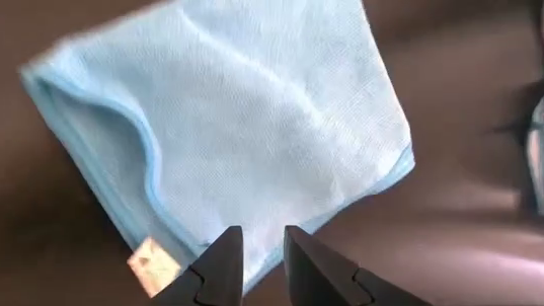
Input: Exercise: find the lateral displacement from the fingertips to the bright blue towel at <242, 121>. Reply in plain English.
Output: 0.6 centimetres to the left.
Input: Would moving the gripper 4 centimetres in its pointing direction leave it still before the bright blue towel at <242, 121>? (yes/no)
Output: yes
